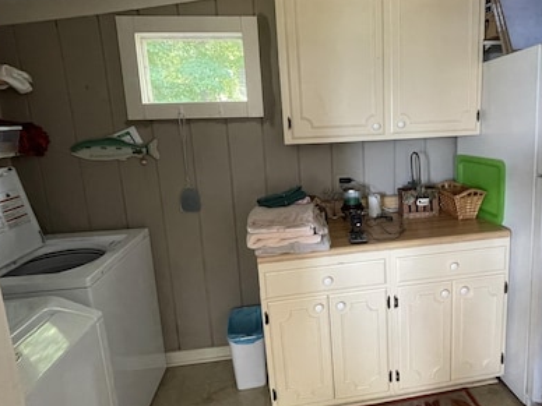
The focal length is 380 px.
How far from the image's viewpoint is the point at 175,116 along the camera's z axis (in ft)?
7.05

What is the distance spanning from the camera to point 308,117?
5.99ft

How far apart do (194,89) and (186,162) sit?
0.40 m

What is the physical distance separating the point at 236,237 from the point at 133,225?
1.86ft

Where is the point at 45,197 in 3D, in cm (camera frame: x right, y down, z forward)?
(-117, -4, 231)

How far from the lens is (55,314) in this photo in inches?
55.1

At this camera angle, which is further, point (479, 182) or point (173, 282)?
point (173, 282)

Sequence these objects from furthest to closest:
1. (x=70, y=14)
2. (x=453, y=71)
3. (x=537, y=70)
(x=70, y=14)
(x=453, y=71)
(x=537, y=70)

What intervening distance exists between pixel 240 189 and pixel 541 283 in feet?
5.23

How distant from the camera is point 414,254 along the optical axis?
66.3 inches

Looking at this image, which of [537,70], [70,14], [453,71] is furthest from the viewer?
[70,14]

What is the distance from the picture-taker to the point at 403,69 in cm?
177

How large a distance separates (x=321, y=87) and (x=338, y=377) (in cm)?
139

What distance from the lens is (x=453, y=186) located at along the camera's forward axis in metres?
1.98

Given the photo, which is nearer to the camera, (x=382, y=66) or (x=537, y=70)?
(x=537, y=70)

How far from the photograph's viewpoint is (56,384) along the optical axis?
3.84 ft

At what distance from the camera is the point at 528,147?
1.48 metres

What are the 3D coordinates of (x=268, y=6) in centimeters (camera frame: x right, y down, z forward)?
(1, -106, 205)

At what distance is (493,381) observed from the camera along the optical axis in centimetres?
190

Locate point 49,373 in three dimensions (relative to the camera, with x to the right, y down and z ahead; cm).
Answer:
(-56, 44, 114)

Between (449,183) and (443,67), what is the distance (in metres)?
0.65

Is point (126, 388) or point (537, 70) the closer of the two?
point (537, 70)

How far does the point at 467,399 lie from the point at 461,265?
2.34 feet
